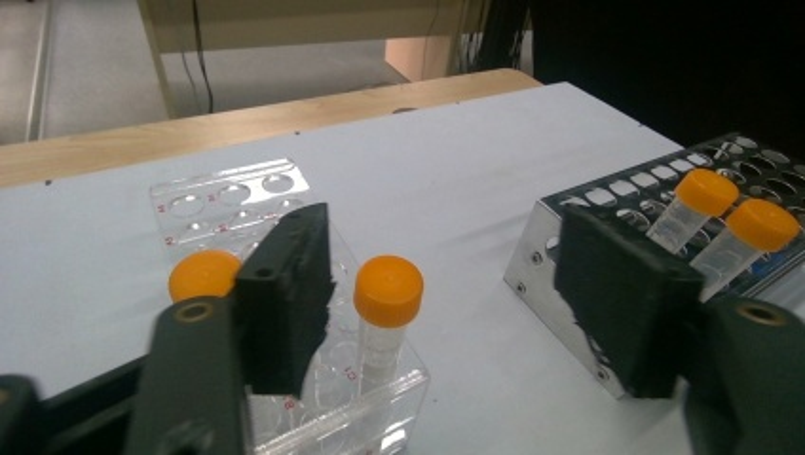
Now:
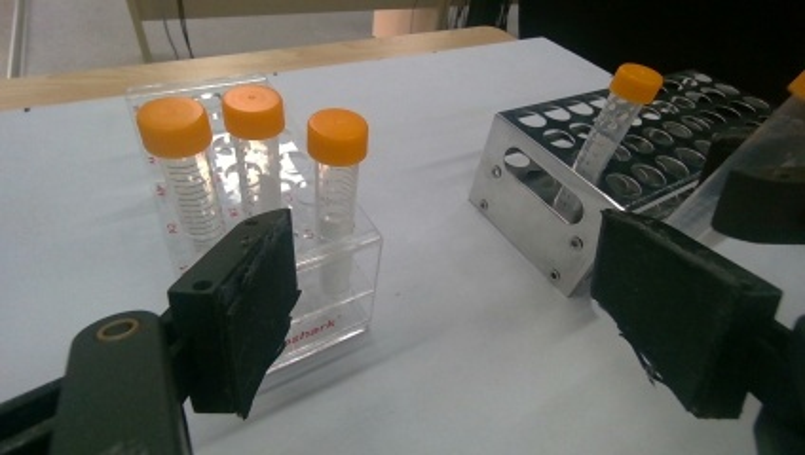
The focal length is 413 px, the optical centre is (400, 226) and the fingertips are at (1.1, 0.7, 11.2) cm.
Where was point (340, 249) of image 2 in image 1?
[384, 394]
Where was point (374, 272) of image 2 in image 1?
[417, 403]
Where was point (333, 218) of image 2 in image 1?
[377, 364]
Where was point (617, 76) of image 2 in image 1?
[686, 183]
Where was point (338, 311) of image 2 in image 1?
[377, 442]
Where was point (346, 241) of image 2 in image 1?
[389, 385]
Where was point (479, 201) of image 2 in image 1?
[516, 283]
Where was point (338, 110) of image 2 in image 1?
[389, 259]
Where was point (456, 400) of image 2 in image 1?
out of view
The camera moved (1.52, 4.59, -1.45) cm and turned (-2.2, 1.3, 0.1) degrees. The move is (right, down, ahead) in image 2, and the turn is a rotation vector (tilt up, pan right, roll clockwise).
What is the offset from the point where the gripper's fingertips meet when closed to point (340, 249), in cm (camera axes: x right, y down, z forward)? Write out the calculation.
Same point in image 1: (384, 394)
Lens distortion: small
Without the rotation = (384, 394) rotated by (2.2, -1.3, -0.1) degrees = (375, 376)
Shift in y = 376 − 249 = 127 px
Pixels from centre = 376 − 226 = 150 px
Depth = (focal length × move down − pixels from centre × move ahead) / shift = (413 × 4.59 − 150 × (-1.45)) / 127 = (1895.67 − (-217.5)) / 127 = 2113.17 / 127 = 16.6 cm
Right of the camera = (x − centre x) × depth / focal length = (340 − 400) × 16.6 / 413 = -2.4 cm
Down from the camera = (y − centre y) × depth / focal length = (249 − 226) × 16.6 / 413 = 0.9 cm
Offset = (right, down, depth) − fingertips = (-2.4, 0.9, 16.6) − (1.1, 0.7, 11.2) = (-3.5, 0.2, 5.4) cm
Between the fingers? no
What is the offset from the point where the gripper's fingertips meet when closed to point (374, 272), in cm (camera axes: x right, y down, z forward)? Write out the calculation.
Same point in image 1: (417, 403)
Lens distortion: small
Without the rotation = (417, 403) rotated by (2.2, -1.3, -0.1) degrees = (408, 384)
Shift in y = 384 − 272 = 112 px
Pixels from centre = 384 − 226 = 158 px
Depth = (focal length × move down − pixels from centre × move ahead) / shift = (413 × 4.59 − 158 × (-1.45)) / 112 = (1895.67 − (-229.1)) / 112 = 2124.77 / 112 = 19.0 cm
Right of the camera = (x − centre x) × depth / focal length = (374 − 400) × 19.0 / 413 = -1.2 cm
Down from the camera = (y − centre y) × depth / focal length = (272 − 226) × 19.0 / 413 = 2.1 cm
Offset = (right, down, depth) − fingertips = (-1.2, 2.1, 19.0) − (1.1, 0.7, 11.2) = (-2.3, 1.4, 7.8) cm
Between the fingers? no
